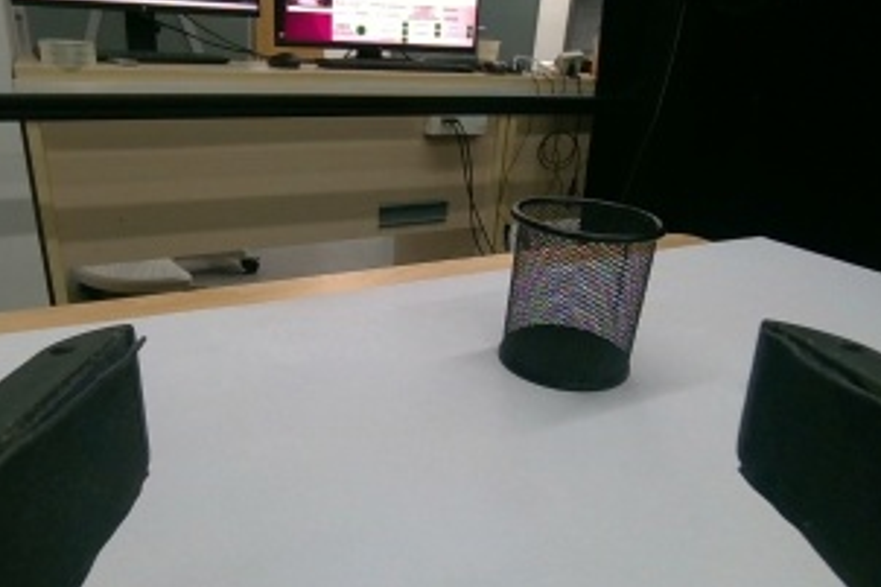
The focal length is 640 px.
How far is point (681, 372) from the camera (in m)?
0.408
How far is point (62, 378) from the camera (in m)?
0.074
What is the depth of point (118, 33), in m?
1.843
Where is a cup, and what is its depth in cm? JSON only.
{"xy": [584, 240], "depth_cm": 34.3}
